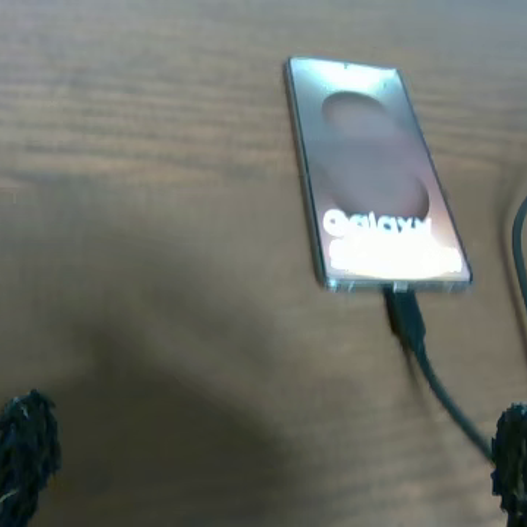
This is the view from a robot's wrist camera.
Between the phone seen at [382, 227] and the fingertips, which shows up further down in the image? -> the fingertips
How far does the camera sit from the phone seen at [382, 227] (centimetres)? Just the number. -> 23.2
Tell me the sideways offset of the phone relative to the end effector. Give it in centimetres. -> right: 5.2
